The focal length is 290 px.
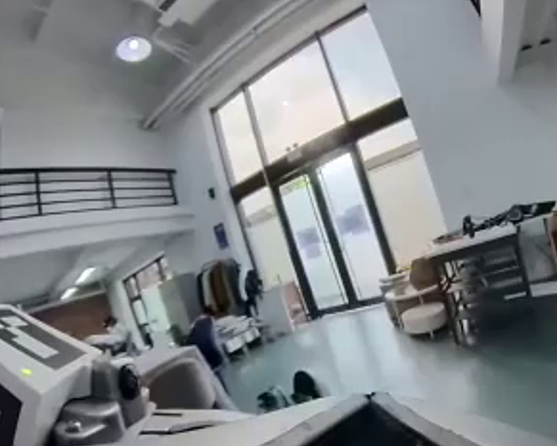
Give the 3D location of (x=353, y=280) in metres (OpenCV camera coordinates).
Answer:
(1.096, 0.860, 4.170)

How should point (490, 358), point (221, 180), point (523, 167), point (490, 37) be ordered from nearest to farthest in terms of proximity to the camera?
point (490, 358), point (490, 37), point (523, 167), point (221, 180)

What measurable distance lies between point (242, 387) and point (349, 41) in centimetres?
470.7

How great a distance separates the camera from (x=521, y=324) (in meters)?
1.557

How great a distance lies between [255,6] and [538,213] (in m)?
4.952

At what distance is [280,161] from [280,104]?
958 millimetres

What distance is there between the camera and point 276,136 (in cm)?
481.7

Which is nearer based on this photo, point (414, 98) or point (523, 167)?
point (523, 167)

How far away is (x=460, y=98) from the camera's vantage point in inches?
111.38

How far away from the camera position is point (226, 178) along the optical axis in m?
5.500

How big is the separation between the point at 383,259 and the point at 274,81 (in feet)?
11.293

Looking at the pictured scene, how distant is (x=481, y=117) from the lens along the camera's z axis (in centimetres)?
269.1

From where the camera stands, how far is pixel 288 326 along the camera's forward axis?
14.162 feet

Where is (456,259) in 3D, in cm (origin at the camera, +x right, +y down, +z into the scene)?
(123.1, 24.1, 174.8)

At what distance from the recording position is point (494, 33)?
187.3cm

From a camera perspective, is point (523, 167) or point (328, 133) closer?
point (523, 167)

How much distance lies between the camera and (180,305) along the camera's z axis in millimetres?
5531

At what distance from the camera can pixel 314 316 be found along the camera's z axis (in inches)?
181.45

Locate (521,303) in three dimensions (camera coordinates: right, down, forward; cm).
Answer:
(207.1, 67.8, 185.4)

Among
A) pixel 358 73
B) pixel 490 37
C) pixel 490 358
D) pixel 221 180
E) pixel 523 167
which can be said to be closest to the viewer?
pixel 490 358

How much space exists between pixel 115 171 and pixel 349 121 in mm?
4125

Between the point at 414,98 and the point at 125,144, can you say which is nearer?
the point at 414,98

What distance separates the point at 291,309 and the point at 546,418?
393.8 cm
